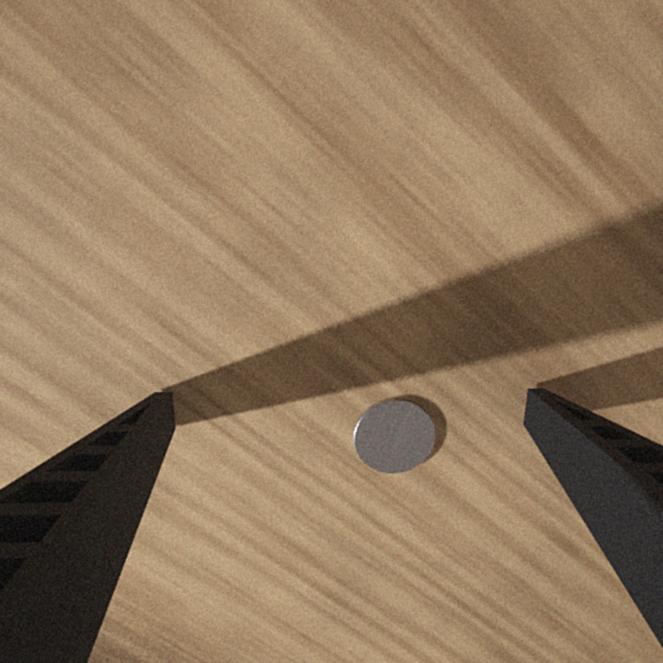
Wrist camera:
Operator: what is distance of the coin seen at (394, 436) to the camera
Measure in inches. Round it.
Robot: 6 inches
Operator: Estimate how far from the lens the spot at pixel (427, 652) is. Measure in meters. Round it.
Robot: 0.19 meters
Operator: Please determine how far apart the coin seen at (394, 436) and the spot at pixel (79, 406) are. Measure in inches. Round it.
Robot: 4 inches
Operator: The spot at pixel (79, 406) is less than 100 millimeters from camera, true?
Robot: no
